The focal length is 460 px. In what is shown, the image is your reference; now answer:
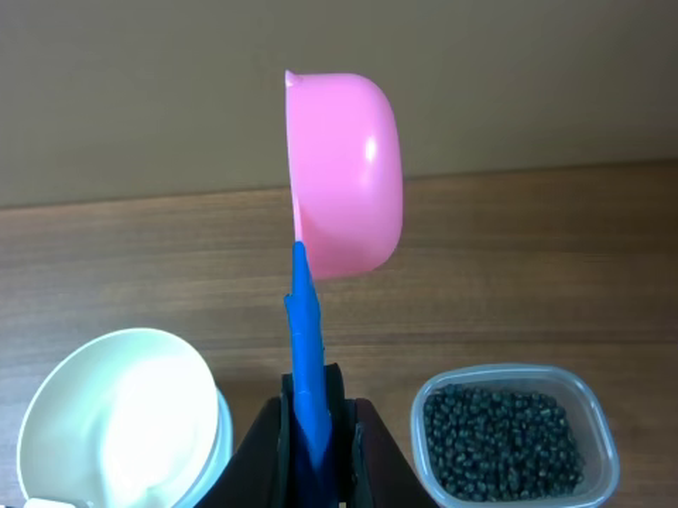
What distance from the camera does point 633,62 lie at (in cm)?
50.2

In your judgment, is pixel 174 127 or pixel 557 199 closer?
pixel 174 127

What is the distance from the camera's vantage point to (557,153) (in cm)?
61.7

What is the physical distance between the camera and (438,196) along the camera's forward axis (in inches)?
24.33

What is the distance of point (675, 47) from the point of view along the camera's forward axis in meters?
0.49

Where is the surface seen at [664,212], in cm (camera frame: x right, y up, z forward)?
(41.4, 5.3, 59.3)

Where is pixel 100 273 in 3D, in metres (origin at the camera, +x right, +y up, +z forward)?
(-0.304, -0.025, 0.571)

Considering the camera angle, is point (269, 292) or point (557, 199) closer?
point (269, 292)

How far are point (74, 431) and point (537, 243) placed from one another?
54.5cm

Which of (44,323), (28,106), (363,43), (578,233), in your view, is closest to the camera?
(363,43)

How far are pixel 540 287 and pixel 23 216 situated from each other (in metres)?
0.69

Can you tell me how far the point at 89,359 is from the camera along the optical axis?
16.25 inches

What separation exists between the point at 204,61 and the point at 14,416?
0.43 metres

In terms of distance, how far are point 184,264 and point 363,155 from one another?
50.2 cm

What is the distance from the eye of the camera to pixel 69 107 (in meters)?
0.50

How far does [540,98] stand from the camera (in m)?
0.54

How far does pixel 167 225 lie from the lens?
1.995 ft

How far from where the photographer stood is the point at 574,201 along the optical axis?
60.6 centimetres

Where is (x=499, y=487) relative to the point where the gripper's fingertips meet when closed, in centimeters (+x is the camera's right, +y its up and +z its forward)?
(13.5, -15.7, 28.4)

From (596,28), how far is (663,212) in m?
0.27

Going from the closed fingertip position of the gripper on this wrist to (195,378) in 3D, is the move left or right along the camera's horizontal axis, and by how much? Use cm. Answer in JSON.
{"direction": "left", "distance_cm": 13.1}

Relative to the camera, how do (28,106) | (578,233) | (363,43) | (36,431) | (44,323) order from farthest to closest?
(578,233) > (44,323) > (28,106) > (363,43) > (36,431)

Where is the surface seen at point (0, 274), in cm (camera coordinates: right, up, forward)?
(-44.1, -2.7, 57.4)

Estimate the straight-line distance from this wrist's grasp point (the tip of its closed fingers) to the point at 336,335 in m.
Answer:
0.43

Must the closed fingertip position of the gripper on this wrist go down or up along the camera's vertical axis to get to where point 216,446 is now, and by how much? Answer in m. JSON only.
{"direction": "down", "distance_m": 0.129}

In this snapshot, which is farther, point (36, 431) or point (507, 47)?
point (507, 47)

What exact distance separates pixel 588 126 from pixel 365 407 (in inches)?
23.93
